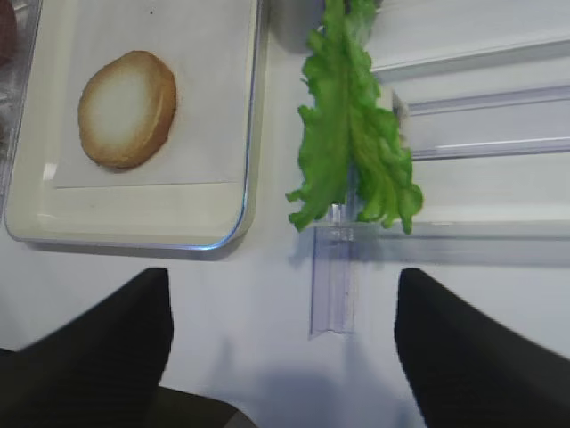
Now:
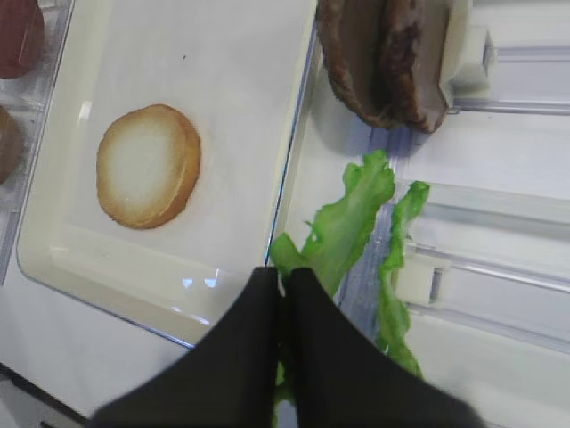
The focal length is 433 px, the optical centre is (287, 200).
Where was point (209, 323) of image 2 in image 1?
[202, 233]
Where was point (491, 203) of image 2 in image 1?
[434, 55]
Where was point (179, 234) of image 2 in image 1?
[164, 163]
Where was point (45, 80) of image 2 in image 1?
[21, 69]
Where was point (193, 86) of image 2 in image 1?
[162, 34]
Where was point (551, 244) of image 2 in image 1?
[489, 72]
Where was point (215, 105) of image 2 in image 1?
[185, 44]
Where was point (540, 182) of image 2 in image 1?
[470, 26]
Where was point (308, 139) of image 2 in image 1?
[272, 50]
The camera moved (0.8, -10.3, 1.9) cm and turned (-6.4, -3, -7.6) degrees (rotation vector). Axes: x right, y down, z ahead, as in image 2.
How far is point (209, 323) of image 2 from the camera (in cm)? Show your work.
Same point in image 1: (202, 233)
Lens distortion: small
Without the rotation = (202, 233) rotated by (6.4, 3, 7.6) degrees = (225, 175)
Parallax in y = 175 - 323 = -148 px
Pixels from centre = 175 - 200 = -25 px
Depth = (focal length * move down - pixels from centre * move ahead) / parallax = (433 * (-10.3) - (-25) * 1.9) / (-148) = (-4459.9 - (-47.5)) / (-148) = -4412.4 / (-148) = 29.8 cm
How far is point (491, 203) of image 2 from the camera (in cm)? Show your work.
Same point in image 1: (434, 55)
Lens distortion: small
Without the rotation = (434, 55) rotated by (6.4, 3, 7.6) degrees = (489, 19)
Parallax in y = 19 - 203 = -184 px
Pixels from centre = 19 - 200 = -181 px
Depth = (focal length * move down - pixels from centre * move ahead) / parallax = (433 * (-10.3) - (-181) * 1.9) / (-184) = (-4459.9 - (-343.9)) / (-184) = -4116 / (-184) = 22.4 cm
